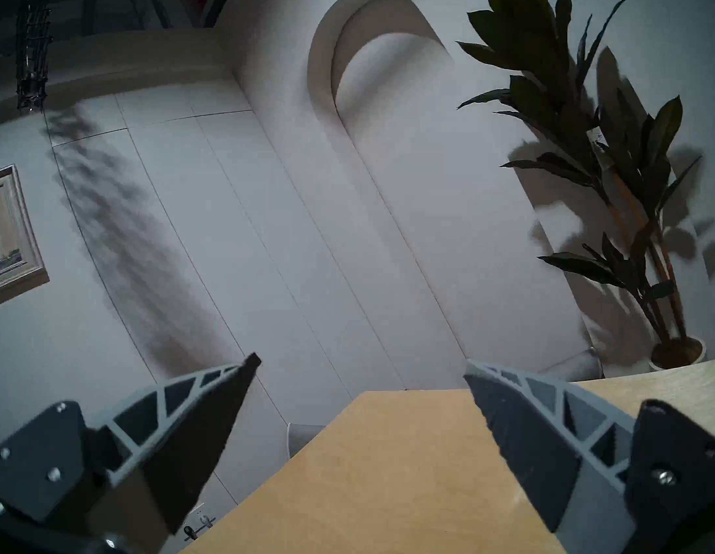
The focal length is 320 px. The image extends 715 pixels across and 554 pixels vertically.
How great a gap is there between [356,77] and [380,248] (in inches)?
37.93

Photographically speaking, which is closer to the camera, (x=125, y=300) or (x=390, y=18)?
(x=125, y=300)

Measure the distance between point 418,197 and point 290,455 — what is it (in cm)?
151.3

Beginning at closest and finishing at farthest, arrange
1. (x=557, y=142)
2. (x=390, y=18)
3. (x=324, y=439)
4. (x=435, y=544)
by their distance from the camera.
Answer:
(x=435, y=544)
(x=324, y=439)
(x=557, y=142)
(x=390, y=18)

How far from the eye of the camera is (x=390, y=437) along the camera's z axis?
1.631ft

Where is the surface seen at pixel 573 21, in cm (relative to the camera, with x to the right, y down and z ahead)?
(70.7, -84.0, 82.7)

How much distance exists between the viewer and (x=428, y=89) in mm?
1445

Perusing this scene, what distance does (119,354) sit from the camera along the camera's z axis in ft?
4.074

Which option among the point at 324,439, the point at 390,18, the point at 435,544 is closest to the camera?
the point at 435,544

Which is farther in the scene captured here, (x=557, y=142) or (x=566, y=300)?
(x=566, y=300)

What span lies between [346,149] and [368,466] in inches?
66.62

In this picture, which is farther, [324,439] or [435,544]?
[324,439]

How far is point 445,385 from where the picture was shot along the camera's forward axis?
188.6 cm

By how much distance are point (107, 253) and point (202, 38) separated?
1.606m

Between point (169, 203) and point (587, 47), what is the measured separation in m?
1.872

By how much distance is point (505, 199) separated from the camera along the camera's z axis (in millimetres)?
1409

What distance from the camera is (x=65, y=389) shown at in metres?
1.076

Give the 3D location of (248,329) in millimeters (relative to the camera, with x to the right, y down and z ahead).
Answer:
(-557, 266, 1605)

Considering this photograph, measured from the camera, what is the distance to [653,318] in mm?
906

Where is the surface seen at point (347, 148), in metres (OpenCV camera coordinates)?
(-0.064, -0.742, 1.802)

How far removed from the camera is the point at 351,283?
2061 mm

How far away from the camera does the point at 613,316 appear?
111.6 cm

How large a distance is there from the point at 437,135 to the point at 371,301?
3.385 feet
